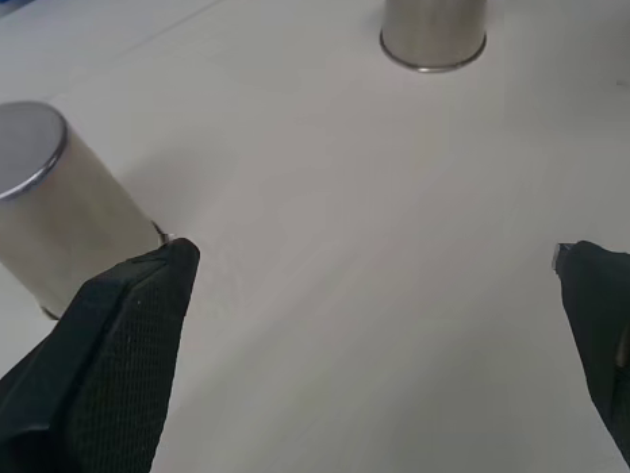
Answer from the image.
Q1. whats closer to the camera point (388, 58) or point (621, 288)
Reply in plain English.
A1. Point (621, 288) is closer to the camera.

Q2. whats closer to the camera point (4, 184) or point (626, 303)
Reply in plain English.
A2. Point (626, 303) is closer to the camera.

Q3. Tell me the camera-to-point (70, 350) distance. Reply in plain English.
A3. Roughly 6.4 cm from the viewpoint.

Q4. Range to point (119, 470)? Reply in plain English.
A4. About 6.9 cm.

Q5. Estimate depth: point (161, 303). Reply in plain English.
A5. I'd say 8.5 cm.

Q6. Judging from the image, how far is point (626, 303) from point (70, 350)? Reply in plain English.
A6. About 7.5 cm apart.

